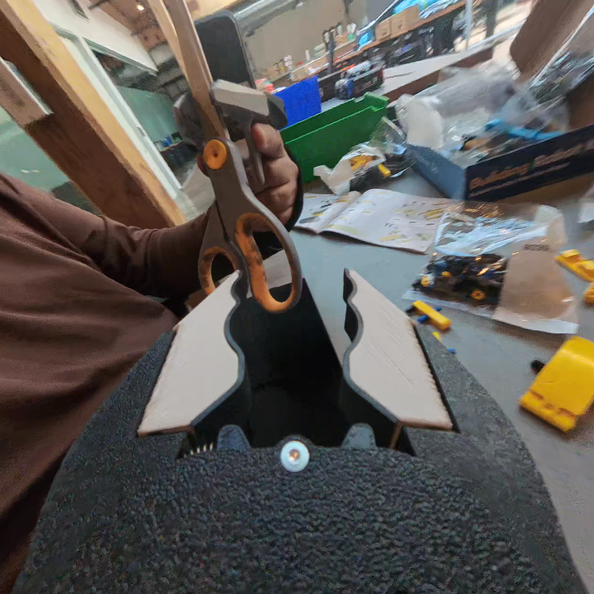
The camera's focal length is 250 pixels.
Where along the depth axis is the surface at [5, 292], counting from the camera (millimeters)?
It's roughly 223 mm from the lens.
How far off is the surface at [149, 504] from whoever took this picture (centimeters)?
It's 4.5 cm away.
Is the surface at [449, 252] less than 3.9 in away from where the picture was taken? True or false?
false
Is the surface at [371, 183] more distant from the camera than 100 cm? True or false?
false
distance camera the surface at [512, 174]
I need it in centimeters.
Maybe 30.3 cm.
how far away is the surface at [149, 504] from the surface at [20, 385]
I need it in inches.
They're about 9.1 in apart.
